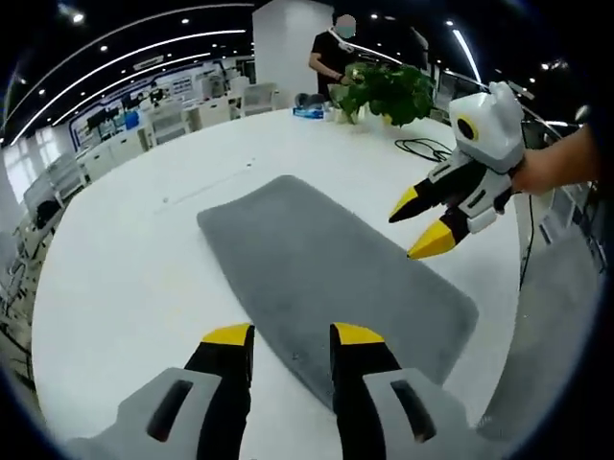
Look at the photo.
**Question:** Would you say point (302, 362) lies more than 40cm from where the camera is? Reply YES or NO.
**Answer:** NO

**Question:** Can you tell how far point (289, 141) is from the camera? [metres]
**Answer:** 0.560

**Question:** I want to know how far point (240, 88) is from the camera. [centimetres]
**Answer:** 200.8

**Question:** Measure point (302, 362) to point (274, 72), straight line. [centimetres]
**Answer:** 365.6

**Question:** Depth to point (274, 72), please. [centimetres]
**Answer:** 252.5

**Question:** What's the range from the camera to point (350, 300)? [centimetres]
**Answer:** 20.2

